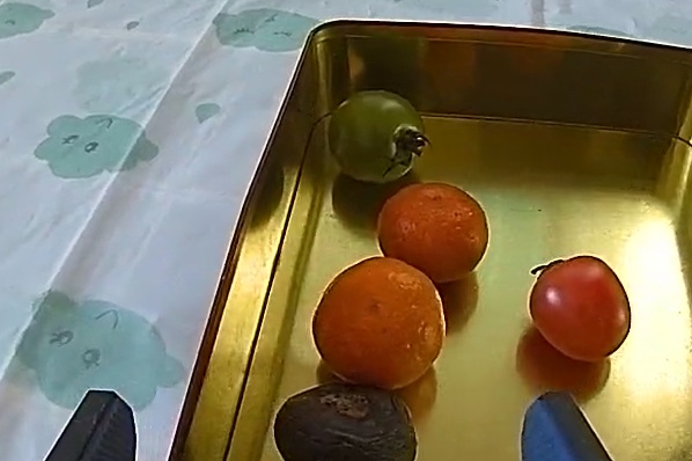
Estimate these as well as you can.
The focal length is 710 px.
how wide is the green tomato at pixel (x=375, y=134), more than 8 centimeters? Reply YES or NO.
NO.
If I'm looking through this camera, how far away is the gold tin tray at pixel (x=619, y=149)?
About 29 centimeters.
Roughly how far is the wrinkled dark brown fruit at pixel (x=343, y=437) from the green tomato at pixel (x=375, y=134) in the actual scene?
About 13 centimeters.
